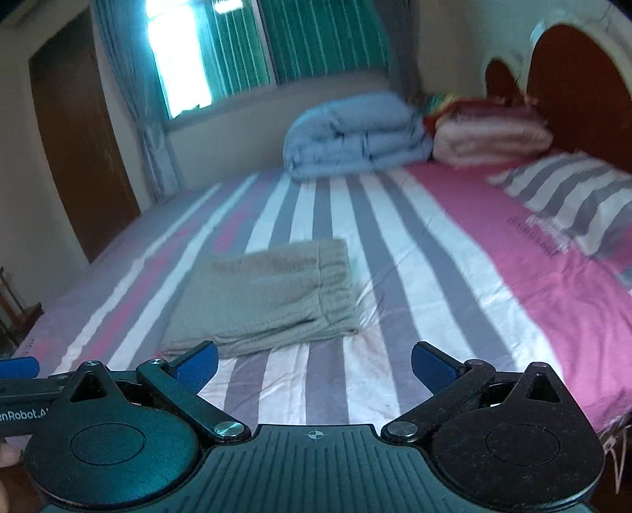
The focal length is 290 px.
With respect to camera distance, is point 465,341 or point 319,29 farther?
point 319,29

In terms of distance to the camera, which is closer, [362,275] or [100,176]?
[362,275]

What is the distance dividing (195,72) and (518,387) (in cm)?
230.1

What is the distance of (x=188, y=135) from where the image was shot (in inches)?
66.65

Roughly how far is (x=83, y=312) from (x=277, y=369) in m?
0.639

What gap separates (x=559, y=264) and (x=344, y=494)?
56.3 centimetres

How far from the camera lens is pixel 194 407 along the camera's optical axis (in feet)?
0.214

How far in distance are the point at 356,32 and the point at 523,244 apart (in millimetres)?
1838

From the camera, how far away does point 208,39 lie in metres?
1.445

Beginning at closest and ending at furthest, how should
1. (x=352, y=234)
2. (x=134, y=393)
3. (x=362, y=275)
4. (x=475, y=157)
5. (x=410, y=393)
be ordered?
1. (x=134, y=393)
2. (x=410, y=393)
3. (x=362, y=275)
4. (x=352, y=234)
5. (x=475, y=157)

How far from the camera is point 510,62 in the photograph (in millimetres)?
892

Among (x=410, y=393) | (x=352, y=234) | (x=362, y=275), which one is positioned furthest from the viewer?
(x=352, y=234)

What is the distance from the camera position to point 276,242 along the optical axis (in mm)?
685

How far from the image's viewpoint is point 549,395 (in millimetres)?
62

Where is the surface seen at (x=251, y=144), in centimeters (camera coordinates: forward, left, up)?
(173.7, 42.9, 85.5)

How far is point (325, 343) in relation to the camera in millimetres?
387

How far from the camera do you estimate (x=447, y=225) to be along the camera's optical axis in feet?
1.926

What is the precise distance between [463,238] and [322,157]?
26.12 inches

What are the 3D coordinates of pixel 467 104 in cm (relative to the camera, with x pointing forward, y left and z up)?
(83.6, -53.9, 62.4)

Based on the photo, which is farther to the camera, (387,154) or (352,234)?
(387,154)

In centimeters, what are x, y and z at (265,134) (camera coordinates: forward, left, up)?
(171.2, 33.4, 90.7)

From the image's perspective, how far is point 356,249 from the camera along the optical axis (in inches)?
22.77

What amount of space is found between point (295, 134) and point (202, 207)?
481 mm
